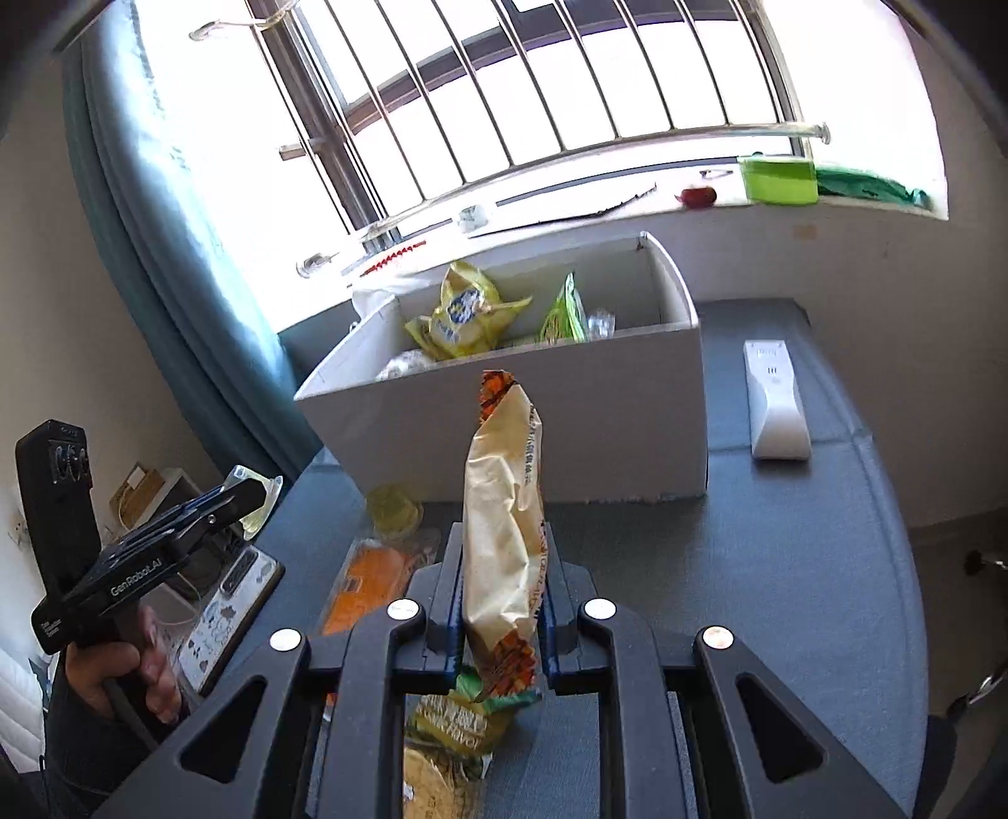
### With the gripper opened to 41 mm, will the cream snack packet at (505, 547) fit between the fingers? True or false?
true

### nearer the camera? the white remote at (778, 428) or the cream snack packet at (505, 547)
cream snack packet

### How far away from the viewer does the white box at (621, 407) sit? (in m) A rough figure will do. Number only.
0.20

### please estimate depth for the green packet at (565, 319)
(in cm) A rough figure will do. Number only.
28

